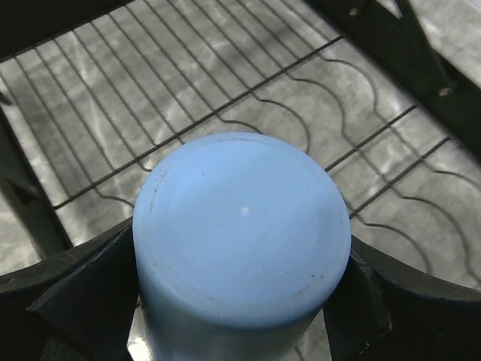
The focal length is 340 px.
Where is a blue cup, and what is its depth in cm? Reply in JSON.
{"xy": [241, 225], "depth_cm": 9.3}
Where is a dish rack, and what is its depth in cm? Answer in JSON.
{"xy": [84, 91], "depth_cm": 29.9}
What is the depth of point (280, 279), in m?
0.086
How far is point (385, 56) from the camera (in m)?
0.269
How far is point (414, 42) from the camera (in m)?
0.239
